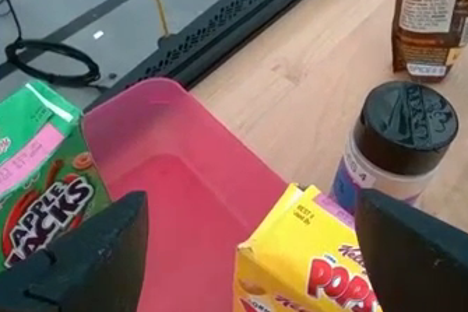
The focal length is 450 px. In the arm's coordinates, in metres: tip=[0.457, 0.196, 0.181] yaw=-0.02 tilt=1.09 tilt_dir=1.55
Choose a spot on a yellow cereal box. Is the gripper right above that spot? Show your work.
Yellow cereal box: pixel (317, 304)
Going straight down, the gripper lands: below the image
Error right in the image ≈ 0.027 m
Error up in the image ≈ -0.001 m
Image right, in the arm's axes = (cos(yaw), sin(yaw)) = (cos(-0.02), sin(-0.02)) = (1.000, -0.020)
Image up, in the arm's axes = (-sin(yaw), cos(yaw)) = (0.020, 1.000)
Move = error right * image right + error up * image up = 0.027 * (1.000, -0.020) + (-0.001) * (0.020, 1.000) = (0.027, -0.002) m
Goal = tip + move = (0.457, 0.196) + (0.027, -0.002) = (0.484, 0.194) m
Distance to move = sqrt(0.027^2 + (-0.002)^2) = 0.027 m
Lined up (within 0.02 m)? 0.027 >= 0.02, so no
